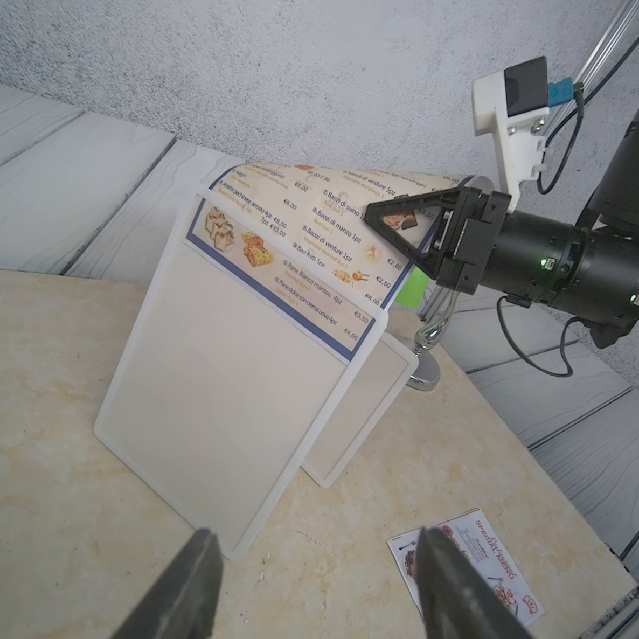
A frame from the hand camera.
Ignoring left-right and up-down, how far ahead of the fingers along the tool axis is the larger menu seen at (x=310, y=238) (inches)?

Around 9.8 in

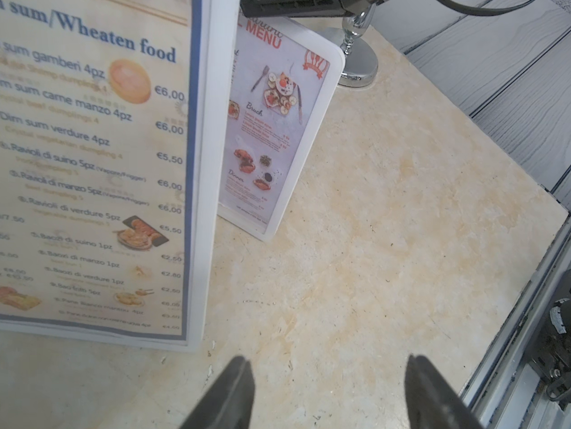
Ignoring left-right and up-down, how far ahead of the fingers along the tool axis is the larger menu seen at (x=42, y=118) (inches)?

Around 3.4 in

